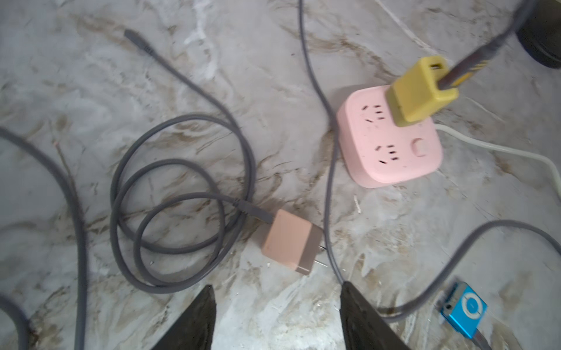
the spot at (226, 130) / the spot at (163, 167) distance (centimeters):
6.9
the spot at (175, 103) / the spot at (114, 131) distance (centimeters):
6.2
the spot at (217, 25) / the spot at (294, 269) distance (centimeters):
26.4
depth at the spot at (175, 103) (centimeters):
20.4
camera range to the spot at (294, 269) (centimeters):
16.3
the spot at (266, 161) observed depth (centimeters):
20.5
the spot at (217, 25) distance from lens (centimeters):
23.1
